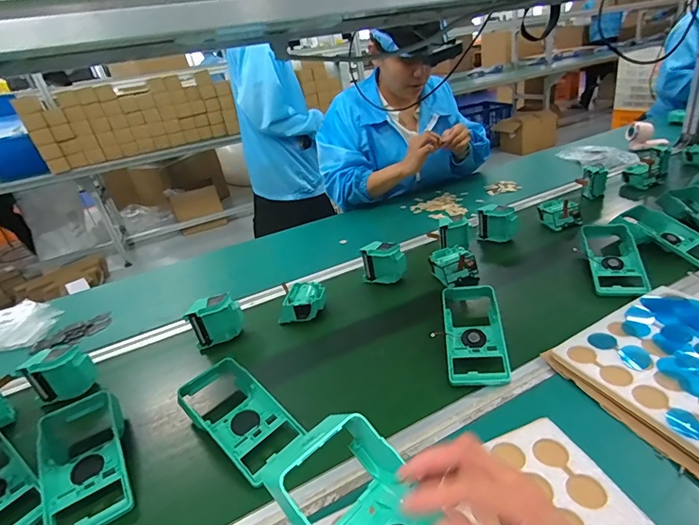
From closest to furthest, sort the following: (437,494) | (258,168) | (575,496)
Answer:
(437,494) < (575,496) < (258,168)

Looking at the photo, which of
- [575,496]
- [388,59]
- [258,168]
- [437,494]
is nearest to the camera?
[437,494]

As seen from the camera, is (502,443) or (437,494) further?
(502,443)

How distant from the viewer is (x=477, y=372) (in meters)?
0.538

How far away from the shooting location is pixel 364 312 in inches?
29.82

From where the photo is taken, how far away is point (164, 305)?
35.56 inches

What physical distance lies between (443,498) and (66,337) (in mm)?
840

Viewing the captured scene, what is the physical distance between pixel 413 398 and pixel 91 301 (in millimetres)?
812

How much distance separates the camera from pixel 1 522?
49.2 centimetres

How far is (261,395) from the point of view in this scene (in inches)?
21.98

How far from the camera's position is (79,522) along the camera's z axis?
18.42 inches

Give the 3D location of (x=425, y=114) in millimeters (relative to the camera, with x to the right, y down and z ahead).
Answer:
(236, -452, 1232)

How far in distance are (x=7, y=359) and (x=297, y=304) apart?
1.879 ft

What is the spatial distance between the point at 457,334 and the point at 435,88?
92.7 centimetres

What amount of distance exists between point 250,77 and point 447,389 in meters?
1.142

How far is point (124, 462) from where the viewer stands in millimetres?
524

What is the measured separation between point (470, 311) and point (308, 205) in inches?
45.68

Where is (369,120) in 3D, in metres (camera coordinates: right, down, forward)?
(0.062, -0.416, 1.198)

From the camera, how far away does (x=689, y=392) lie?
17.37 inches

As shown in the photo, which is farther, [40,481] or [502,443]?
[40,481]

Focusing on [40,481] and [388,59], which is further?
[388,59]

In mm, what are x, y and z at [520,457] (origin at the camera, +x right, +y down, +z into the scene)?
(184, 208, 425)

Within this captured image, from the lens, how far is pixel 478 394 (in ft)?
1.713
